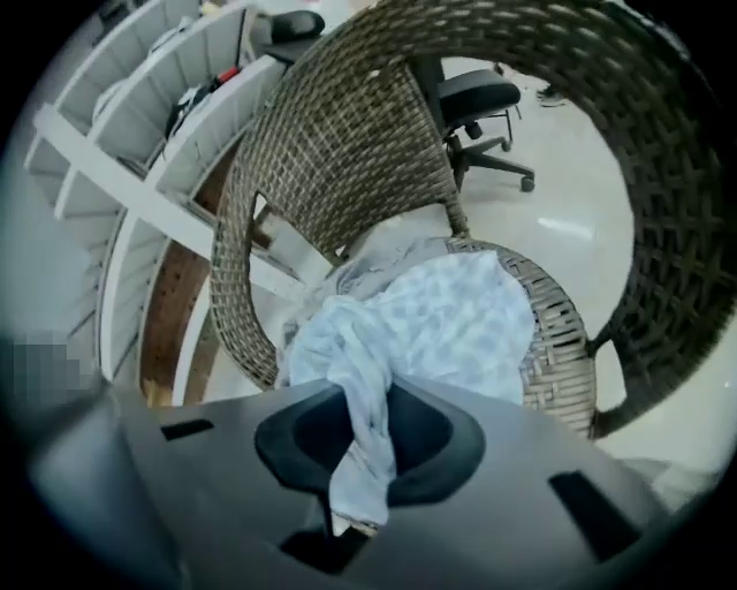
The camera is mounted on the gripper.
By my estimate, the brown woven chair seen at <346, 129> is 0.168 metres from the camera.
In this photo, of point <481, 218> and point <261, 375>, the more distant one is point <481, 218>.
The range from the camera to point <264, 362> is 0.270 metres.
The brown woven chair seen at <346, 129> lies at a distance from point <261, 375> of about 0.397 metres.
The range from the camera to point <438, 187> is 0.193 metres.
By my estimate, point <443, 181> is 0.185 metres from the camera.
Point <386, 174> and point <336, 134> are 0.085 metres apart.
